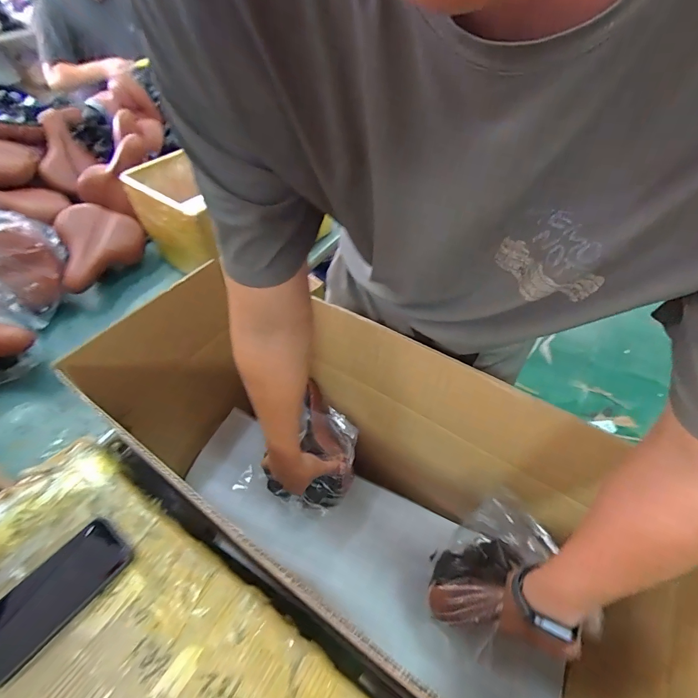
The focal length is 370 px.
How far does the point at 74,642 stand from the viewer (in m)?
0.43

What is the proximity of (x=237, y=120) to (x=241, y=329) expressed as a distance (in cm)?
22.1

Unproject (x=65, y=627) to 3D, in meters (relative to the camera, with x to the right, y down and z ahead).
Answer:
(-0.330, 0.325, 0.433)

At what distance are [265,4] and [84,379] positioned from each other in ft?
1.75

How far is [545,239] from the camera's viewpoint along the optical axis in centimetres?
28.1

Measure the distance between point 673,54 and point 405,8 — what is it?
119 mm

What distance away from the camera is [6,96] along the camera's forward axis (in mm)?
1144

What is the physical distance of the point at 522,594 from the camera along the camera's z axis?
1.390 feet

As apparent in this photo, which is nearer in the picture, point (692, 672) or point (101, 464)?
point (692, 672)

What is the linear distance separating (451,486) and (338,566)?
269mm

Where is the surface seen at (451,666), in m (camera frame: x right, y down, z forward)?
(0.170, 0.521, 0.602)

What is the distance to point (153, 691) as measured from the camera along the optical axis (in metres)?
0.40

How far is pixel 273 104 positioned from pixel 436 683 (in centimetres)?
80.4

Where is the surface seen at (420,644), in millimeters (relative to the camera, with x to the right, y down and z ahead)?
(125, 510, 633)

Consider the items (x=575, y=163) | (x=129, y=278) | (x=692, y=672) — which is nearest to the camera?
(x=575, y=163)

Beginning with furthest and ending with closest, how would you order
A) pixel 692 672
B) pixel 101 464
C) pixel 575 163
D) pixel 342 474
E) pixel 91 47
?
pixel 91 47 > pixel 342 474 > pixel 101 464 > pixel 692 672 > pixel 575 163

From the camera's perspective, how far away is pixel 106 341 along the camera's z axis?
55.2 cm

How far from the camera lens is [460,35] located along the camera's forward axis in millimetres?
167

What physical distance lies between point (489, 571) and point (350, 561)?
0.28m

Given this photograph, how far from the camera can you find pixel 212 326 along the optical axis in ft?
2.33

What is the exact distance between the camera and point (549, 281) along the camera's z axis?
28.5cm

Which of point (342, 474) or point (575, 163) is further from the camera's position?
point (342, 474)
